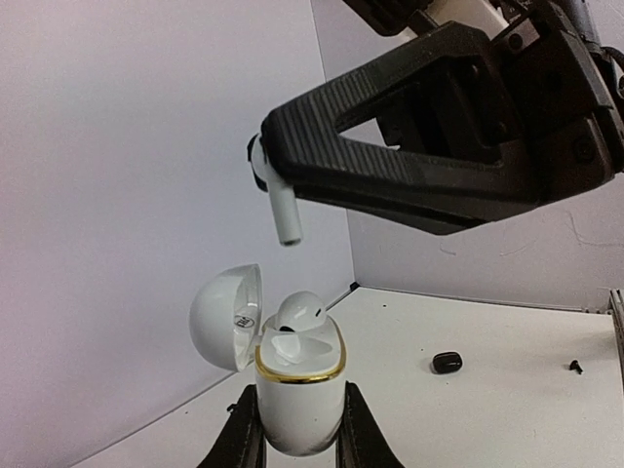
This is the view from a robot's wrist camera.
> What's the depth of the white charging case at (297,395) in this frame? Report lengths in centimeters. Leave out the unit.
6.7
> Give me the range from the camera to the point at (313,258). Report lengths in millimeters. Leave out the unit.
861
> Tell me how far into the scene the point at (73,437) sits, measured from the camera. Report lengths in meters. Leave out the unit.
0.395
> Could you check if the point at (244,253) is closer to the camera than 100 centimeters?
Yes
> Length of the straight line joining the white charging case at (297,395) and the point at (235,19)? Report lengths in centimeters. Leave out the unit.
77.2
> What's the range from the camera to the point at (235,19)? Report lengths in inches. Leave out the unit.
24.9
